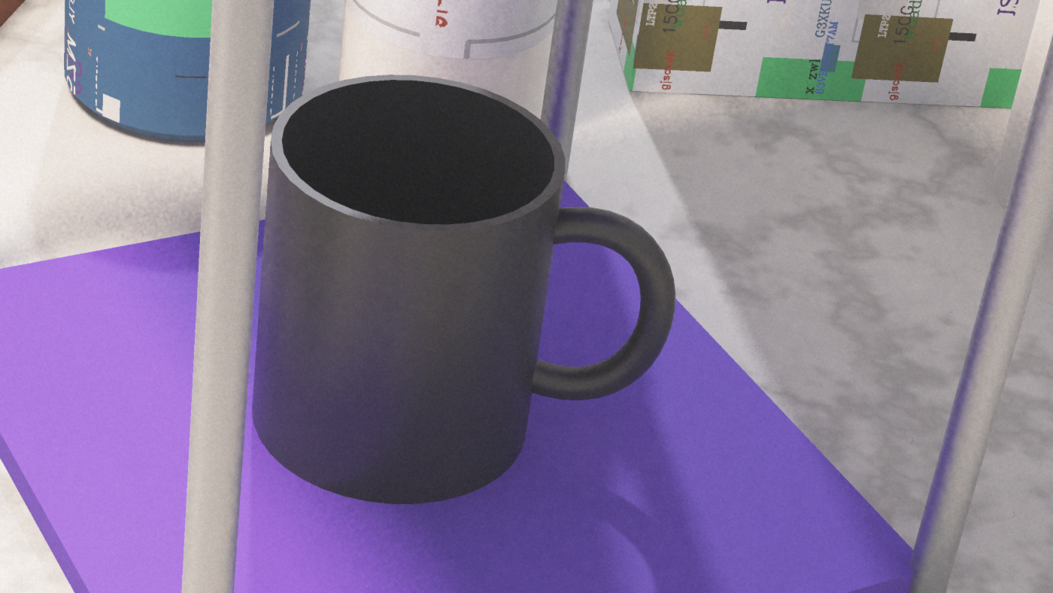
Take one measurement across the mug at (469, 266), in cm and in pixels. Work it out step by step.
Real span ≈ 11.7 cm
Edges: (453, 497), (482, 89)
Apparent span = √((482 - 453)² + (497 - 89)²) = 409 px
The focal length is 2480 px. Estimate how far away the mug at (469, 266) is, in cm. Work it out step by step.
Distance from the camera = focal length · real span / apparent span = 2480 · 11.7 / 409 = 70.9 cm
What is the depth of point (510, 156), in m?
0.715
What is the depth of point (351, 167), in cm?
72.5
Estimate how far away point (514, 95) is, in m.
0.875
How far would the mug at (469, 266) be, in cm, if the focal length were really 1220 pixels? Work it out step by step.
Distance from the camera = focal length · real span / apparent span = 1220 · 11.7 / 409 = 34.9 cm
